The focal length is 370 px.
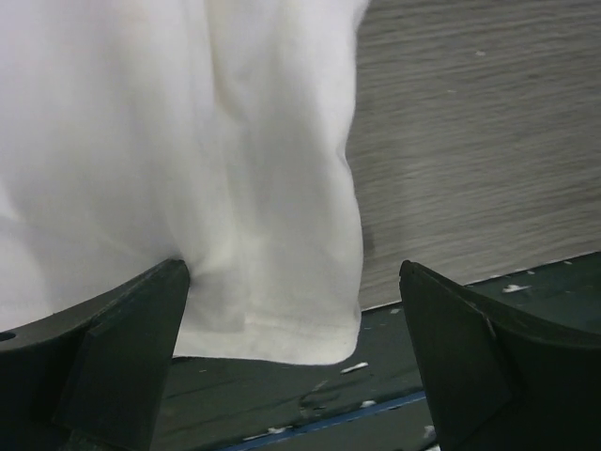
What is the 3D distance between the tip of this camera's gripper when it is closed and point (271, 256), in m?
0.013

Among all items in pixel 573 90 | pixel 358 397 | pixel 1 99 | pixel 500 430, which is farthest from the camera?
pixel 358 397

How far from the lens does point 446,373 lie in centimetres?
10.6

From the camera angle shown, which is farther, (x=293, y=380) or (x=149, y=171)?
(x=293, y=380)

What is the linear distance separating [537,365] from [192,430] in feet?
0.550

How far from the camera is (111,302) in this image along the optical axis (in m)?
0.100

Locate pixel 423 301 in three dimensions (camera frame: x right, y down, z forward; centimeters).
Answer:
(4.2, 2.5, 12.6)

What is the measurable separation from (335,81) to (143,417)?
0.127 m

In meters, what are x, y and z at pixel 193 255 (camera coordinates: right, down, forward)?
(-0.044, 0.011, 0.150)

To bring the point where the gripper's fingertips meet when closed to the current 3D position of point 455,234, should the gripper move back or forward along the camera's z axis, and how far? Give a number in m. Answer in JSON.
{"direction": "forward", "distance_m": 0.026}

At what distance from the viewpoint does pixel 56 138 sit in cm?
13.0

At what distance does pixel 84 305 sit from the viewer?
97mm

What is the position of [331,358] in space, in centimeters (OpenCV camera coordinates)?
(1.4, 6.2, 17.4)

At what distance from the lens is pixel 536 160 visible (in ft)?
0.558

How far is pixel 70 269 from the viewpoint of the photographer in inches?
5.74

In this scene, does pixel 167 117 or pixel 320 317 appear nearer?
pixel 167 117

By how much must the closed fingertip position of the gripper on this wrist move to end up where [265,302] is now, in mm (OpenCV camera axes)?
(-13, 15, 14)

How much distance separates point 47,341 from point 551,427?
0.095 metres

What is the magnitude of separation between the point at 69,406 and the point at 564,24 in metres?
0.212

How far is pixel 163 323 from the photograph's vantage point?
4.91 inches

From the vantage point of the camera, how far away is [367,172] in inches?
6.16

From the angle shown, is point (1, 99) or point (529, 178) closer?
point (1, 99)

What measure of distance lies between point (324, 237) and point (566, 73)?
5.05 inches

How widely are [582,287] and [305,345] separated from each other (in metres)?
0.157

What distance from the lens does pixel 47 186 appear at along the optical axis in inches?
5.29

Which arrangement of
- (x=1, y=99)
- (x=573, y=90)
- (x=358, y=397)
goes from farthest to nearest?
(x=358, y=397) → (x=573, y=90) → (x=1, y=99)

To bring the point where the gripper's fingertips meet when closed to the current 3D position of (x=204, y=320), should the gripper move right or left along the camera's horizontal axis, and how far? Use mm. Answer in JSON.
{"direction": "left", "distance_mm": 39}
